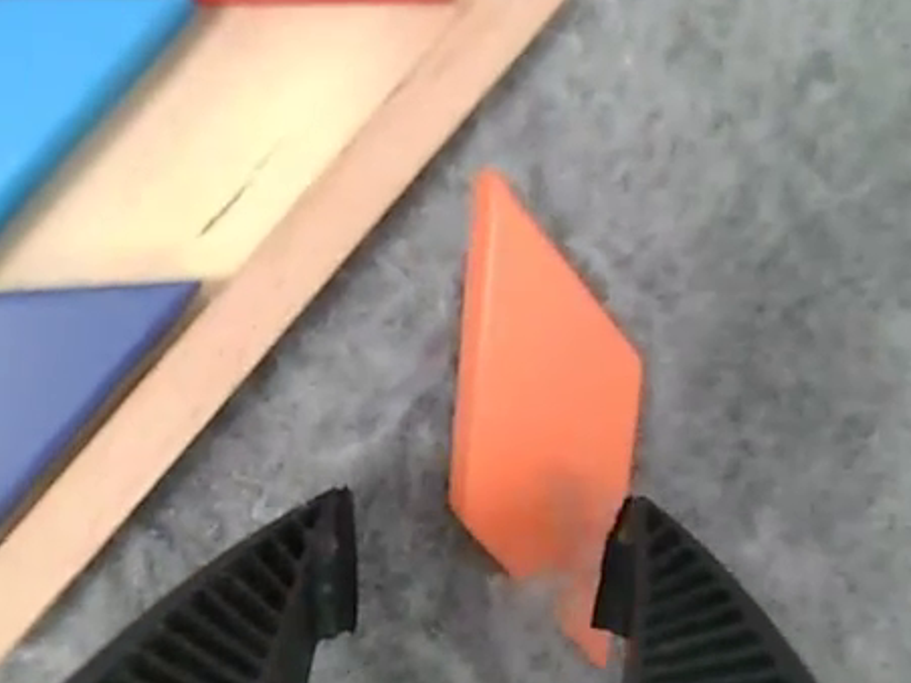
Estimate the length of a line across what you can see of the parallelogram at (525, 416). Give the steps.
Actual size: about 2.9 cm
Edge pixels: (454, 411), (639, 426)
Size in the image = sqrt((639 - 454)^2 + (426 - 411)^2) = 186 px
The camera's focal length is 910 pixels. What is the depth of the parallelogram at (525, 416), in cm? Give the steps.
Depth = focal length * actual size / size in the image = 910 * 2.9 / 186 = 14.2 cm
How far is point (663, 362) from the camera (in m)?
0.143
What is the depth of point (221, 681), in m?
0.092
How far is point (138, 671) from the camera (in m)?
0.092
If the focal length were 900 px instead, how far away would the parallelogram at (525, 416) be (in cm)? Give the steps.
Depth = focal length * actual size / size in the image = 900 * 2.9 / 186 = 14.0 cm
